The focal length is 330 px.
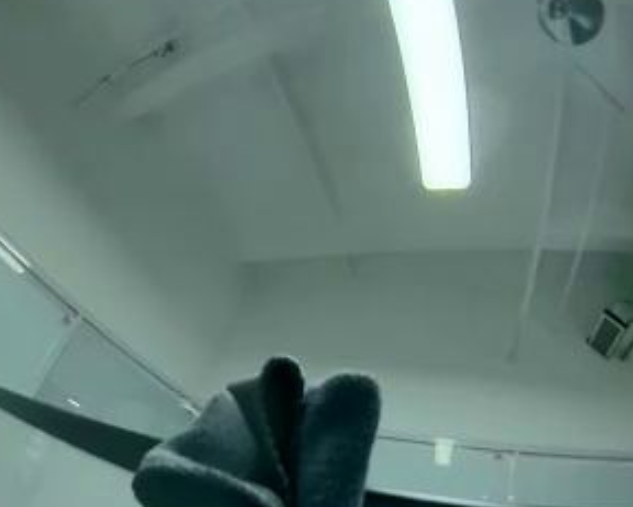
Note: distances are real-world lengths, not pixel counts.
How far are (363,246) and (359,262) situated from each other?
312 mm

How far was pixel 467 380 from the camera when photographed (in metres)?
1.925

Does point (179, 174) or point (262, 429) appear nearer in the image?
point (262, 429)

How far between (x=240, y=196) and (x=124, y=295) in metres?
1.142

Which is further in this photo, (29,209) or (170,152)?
(170,152)

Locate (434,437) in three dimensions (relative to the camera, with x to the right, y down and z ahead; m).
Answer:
(0.734, 1.074, 1.728)

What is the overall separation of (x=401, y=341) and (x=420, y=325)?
0.612ft

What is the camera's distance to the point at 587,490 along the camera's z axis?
4.013 ft

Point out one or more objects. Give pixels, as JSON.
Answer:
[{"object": "dark cloth", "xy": [291, 455]}]

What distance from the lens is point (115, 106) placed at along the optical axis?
6.810 ft

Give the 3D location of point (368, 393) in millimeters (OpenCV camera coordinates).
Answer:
(16, 42, 95)

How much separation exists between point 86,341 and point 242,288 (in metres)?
1.605

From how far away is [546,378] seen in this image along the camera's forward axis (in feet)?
5.794

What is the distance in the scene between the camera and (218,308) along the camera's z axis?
280.8cm

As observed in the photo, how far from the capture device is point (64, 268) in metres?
1.653

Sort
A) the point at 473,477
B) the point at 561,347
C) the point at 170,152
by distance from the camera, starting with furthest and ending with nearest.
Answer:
the point at 170,152 → the point at 561,347 → the point at 473,477

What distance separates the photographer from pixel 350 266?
2.874 meters

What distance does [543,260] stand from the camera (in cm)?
233.5
